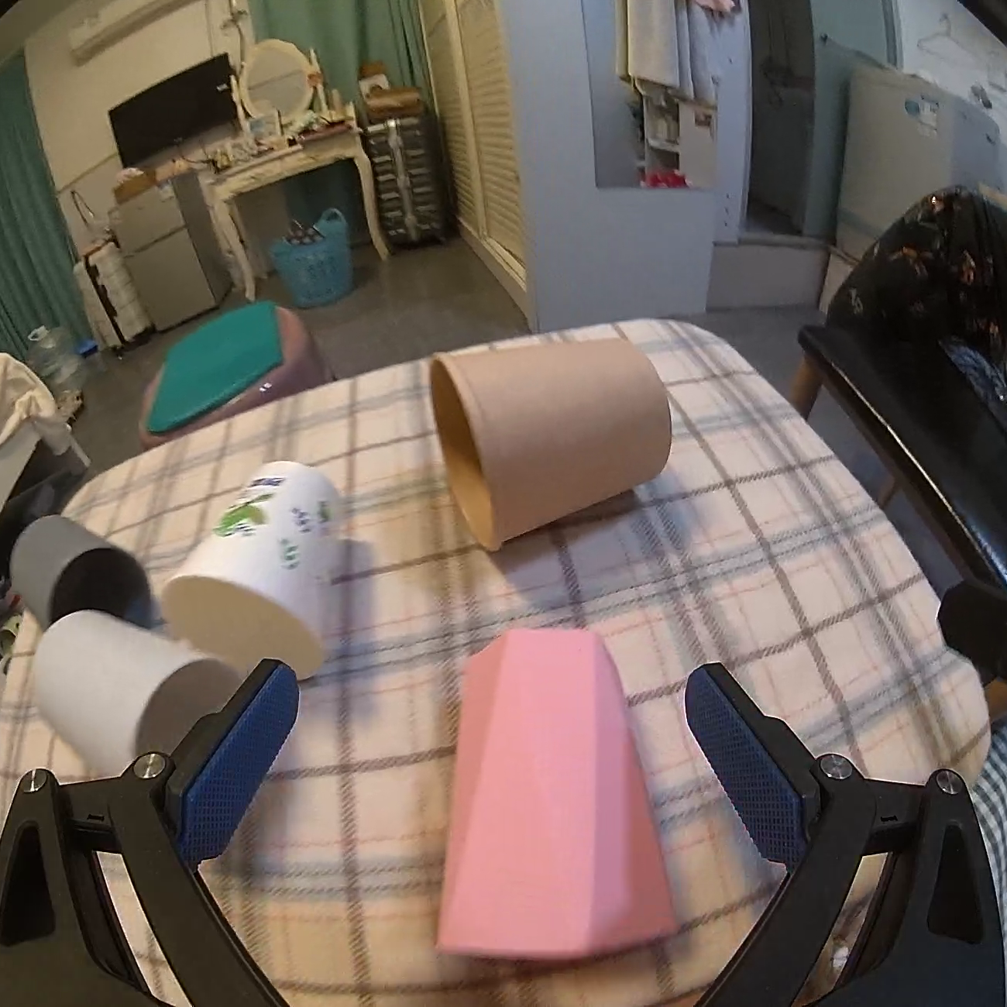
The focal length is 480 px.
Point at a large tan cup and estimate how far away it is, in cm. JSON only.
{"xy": [544, 431], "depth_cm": 17.2}
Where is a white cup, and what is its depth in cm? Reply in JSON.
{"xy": [246, 596], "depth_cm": 14.7}
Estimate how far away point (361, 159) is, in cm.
158.9
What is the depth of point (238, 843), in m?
0.144
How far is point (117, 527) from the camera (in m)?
0.273
